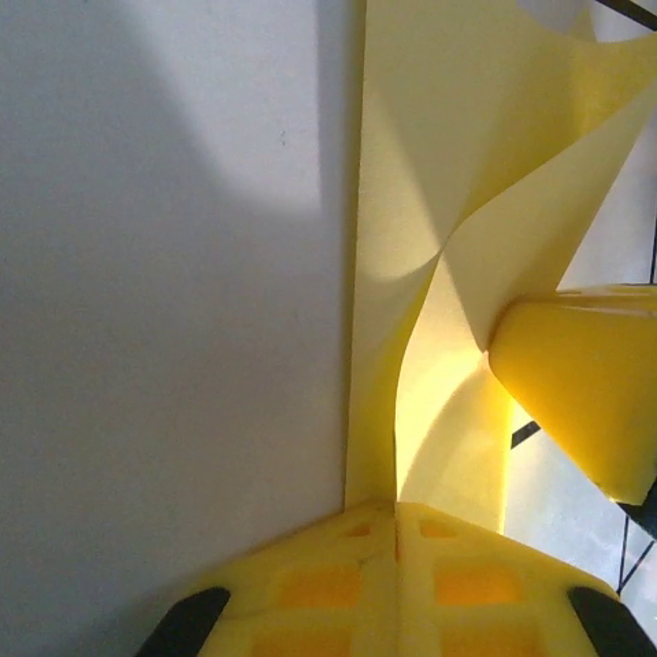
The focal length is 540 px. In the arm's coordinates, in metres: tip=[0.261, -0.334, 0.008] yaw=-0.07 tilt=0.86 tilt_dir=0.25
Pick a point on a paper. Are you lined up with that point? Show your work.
Paper: at (494, 164)
Spot straight below the gripper: (379, 523)
Error right in the picture ≈ 0.030 m
Error up in the picture ≈ 0.062 m
Picture right, in the arm's axes = (cos(yaw), sin(yaw)) = (cos(-0.07), sin(-0.07)) = (0.998, -0.070)
Picture up, in the arm's axes = (-sin(yaw), cos(yaw)) = (0.070, 0.998)
Move = error right * picture right + error up * picture up = 0.030 * (0.998, -0.070) + 0.062 * (0.070, 0.998) = (0.034, 0.060) m
New position = tip + move = (0.261, -0.334) + (0.034, 0.060) = (0.295, -0.274) m
Length of the move = sqrt(0.034^2 + 0.060^2) = 0.069 m
Lined up (within 0.02 m)? 0.069 >= 0.02, so no
